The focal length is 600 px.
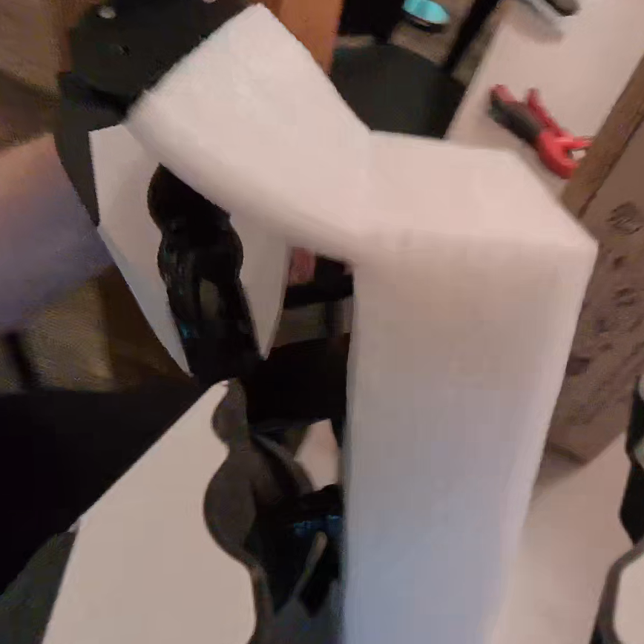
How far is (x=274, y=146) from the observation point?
0.177 meters

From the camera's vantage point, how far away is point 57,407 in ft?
1.721

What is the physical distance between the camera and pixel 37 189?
0.378 meters

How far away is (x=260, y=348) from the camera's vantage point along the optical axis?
0.224m

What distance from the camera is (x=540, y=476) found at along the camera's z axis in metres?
0.457

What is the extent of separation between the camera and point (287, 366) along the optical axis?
0.751 ft

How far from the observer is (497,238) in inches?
6.58

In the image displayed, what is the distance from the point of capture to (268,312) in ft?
0.741

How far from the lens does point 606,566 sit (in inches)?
16.20
